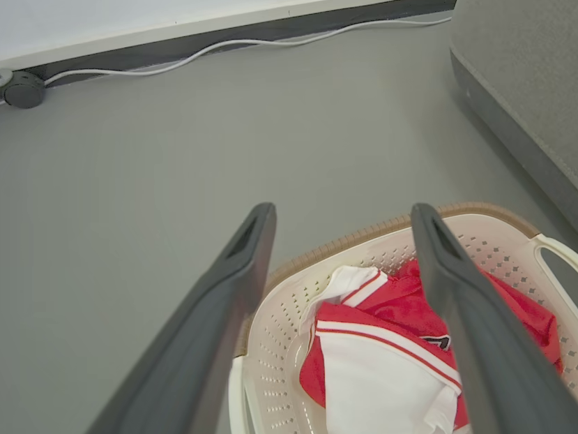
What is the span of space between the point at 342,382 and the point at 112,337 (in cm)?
26.9

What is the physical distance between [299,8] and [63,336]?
0.620 metres

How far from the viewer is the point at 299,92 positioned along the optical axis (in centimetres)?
58.2

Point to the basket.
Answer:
(576, 303)

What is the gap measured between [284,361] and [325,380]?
5.2 centimetres

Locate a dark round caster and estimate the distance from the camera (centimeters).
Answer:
(25, 88), 57.9 centimeters

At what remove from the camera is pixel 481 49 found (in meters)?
0.402

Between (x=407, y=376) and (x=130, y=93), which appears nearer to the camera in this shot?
(x=407, y=376)

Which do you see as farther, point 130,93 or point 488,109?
point 130,93

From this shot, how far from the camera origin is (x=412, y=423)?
0.305 meters

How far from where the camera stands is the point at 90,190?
0.516 m

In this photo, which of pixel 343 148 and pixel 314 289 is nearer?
pixel 314 289

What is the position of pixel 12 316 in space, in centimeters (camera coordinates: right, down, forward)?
(-32.9, 11.9, 44.0)

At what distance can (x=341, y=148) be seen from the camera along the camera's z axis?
0.517m

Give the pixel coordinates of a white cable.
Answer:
(259, 42)

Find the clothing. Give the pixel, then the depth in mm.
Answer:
(389, 353), 330 mm

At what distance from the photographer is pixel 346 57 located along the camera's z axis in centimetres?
61.7

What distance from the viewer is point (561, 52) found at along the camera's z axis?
0.301 m

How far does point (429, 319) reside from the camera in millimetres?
329

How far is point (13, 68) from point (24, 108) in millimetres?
65

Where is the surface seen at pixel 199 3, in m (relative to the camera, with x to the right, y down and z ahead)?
(-0.154, -0.365, 0.573)
